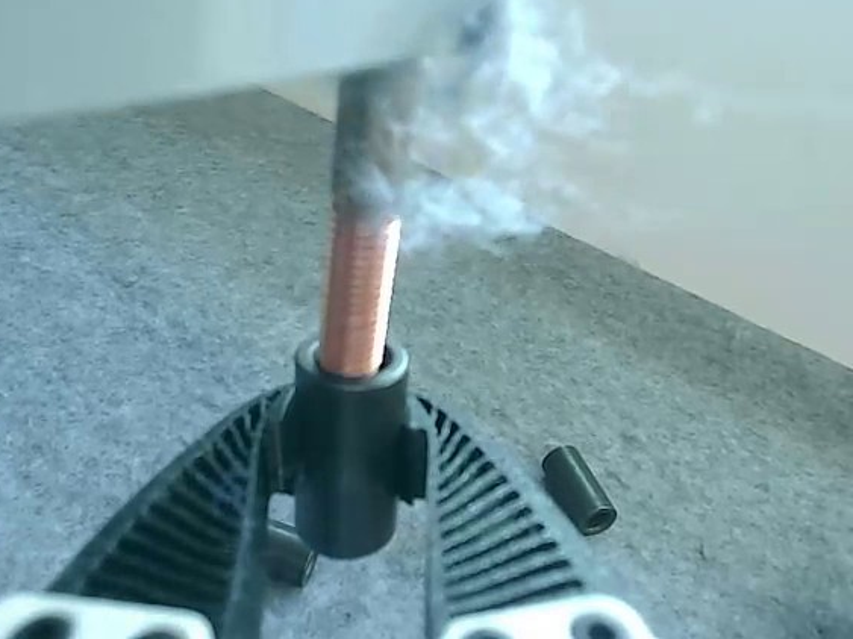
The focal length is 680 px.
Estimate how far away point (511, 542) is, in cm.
8.7
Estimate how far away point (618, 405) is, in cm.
35.7
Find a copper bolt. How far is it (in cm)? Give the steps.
Position in the image: (362, 256)
Edges: (349, 376), (367, 218)
Size in pixels = sqrt((367 - 349)^2 + (376 - 218)^2) = 159 px
Physical size ≈ 2.5 cm
Depth = focal length * physical size / size in pixels = 680 * 2.5 / 159 = 10.7 cm
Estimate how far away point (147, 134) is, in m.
0.557
